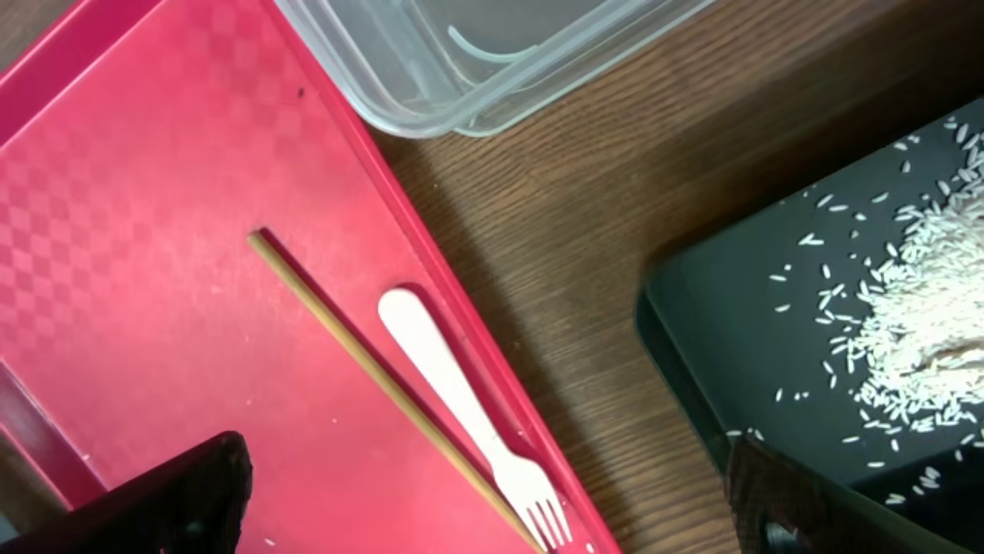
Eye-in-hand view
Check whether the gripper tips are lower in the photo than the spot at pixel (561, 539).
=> No.
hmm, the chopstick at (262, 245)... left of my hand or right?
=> The answer is left.
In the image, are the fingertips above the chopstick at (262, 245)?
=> No.
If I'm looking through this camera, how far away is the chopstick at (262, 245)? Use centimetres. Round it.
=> Around 25 cm.
